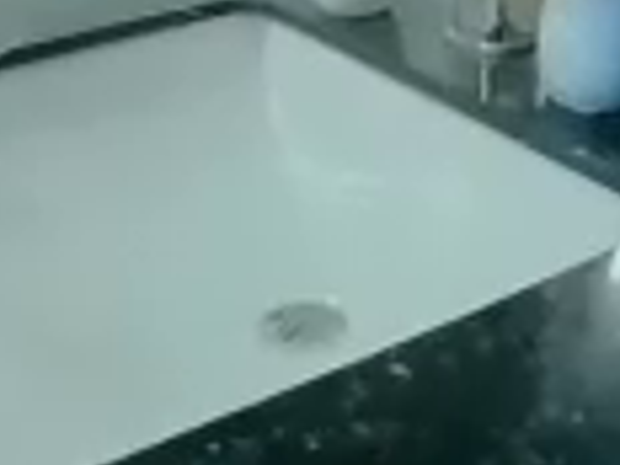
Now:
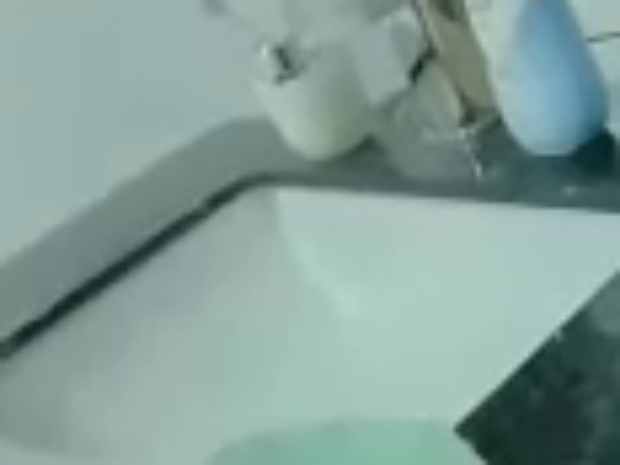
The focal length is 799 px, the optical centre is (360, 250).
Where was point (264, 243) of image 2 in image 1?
[242, 73]
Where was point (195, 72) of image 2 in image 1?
out of view
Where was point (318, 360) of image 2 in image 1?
[249, 209]
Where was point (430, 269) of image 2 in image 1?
[407, 170]
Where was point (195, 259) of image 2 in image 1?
[165, 61]
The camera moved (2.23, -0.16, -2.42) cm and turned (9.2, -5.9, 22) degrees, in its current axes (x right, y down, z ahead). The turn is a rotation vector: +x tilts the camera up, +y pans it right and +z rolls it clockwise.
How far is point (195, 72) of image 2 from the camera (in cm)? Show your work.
In image 1: out of view, so can't triangulate
Depth by eye ≈ 251.7 cm
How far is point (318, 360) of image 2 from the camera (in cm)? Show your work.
In image 1: (249, 209)
Lens distortion: small
Without the rotation = (249, 209) rotated by (-9.2, 5.9, -22) degrees = (347, 363)
Parallax in x = 347 - 318 = 29 px
Pixels from centre = 347 - 360 = -13 px
Depth = (focal length · move right - pixels from centre · move ahead) / parallax = (799 · 2.23 - (-13) · (-2.42)) / 29 = (1781.77 - 31.46) / 29 = 1750.31 / 29 = 60.4 cm
